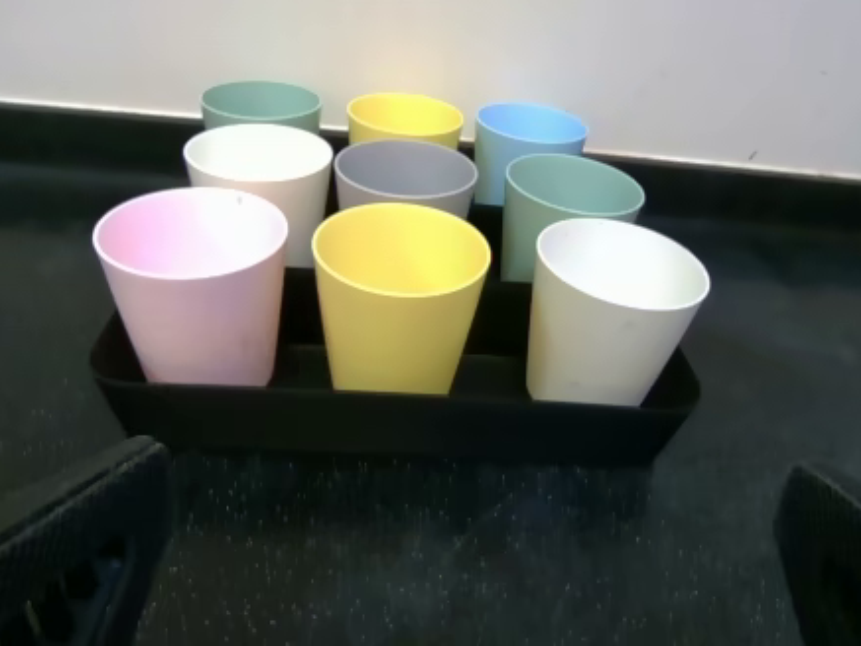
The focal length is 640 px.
How wide should I open the fingers to get around the yellow cup seen at (x=400, y=253)? Use cm. Round it.
Answer:
7 cm.
Give the depth of the tray relative to the camera. Use cm. Round it.
Answer:
27 cm.
How far is the pale green cup seen at (x=566, y=186) from where the picture was taken? Use cm. Round it.
Answer:
39 cm.
In three-dimensional space, how far apart are the yellow cup seen at (x=400, y=253) and the pale green cup seen at (x=566, y=186)? Use cm. Round it.
Answer:
13 cm.
